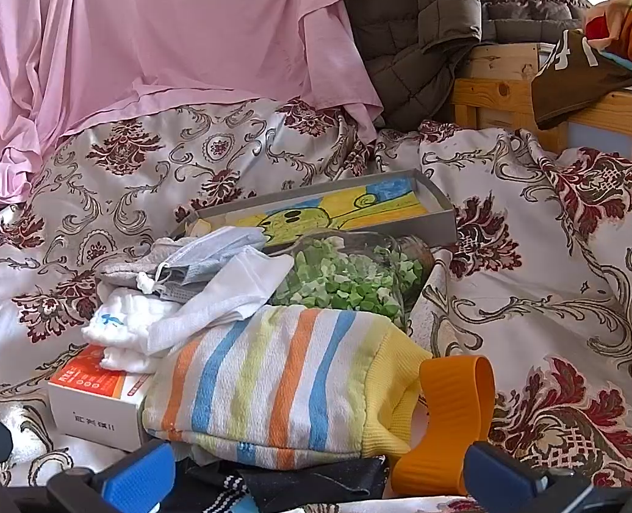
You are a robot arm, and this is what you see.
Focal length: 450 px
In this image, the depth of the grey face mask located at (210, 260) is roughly 14.0 inches.
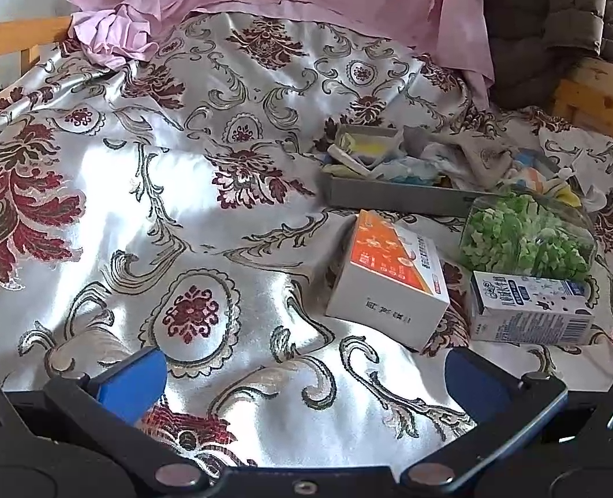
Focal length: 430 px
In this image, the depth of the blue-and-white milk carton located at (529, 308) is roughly 12.4 inches.
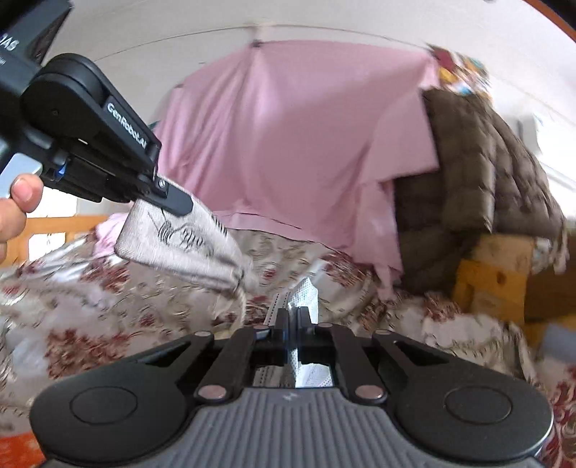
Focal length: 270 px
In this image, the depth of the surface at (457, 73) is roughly 37.3 inches.
